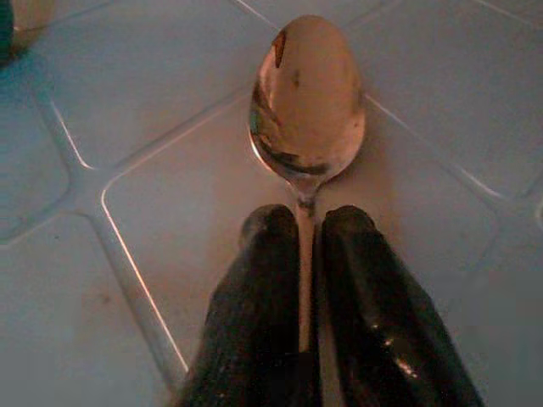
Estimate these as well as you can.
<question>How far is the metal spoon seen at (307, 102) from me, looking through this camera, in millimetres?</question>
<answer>119 mm.</answer>
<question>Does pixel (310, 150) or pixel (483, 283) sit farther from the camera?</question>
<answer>Pixel (310, 150).</answer>
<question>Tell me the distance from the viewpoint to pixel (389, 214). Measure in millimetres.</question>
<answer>106 mm.</answer>
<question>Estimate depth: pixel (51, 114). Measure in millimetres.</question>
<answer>130 mm.</answer>
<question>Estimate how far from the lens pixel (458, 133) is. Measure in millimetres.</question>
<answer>122 mm.</answer>
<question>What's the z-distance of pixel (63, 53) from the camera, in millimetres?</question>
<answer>149 mm.</answer>
